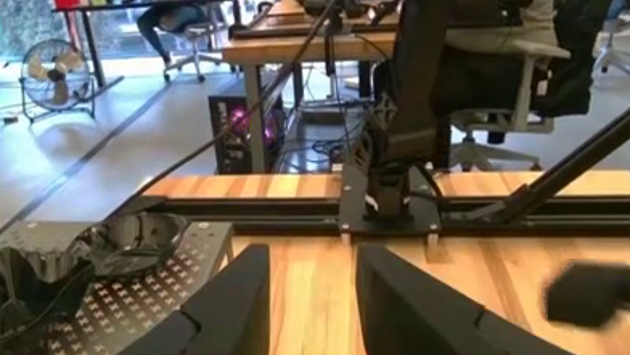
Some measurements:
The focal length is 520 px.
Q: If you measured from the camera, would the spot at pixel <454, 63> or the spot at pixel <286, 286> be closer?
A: spot at pixel <286, 286>
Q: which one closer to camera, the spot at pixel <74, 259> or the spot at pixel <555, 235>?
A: spot at pixel <74, 259>
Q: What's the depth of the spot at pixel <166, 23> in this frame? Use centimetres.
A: 409.4
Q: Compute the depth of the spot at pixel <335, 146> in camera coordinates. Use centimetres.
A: 259.4
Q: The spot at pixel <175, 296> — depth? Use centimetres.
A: 36.8
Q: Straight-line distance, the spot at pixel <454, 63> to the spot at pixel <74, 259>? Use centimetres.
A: 198.1
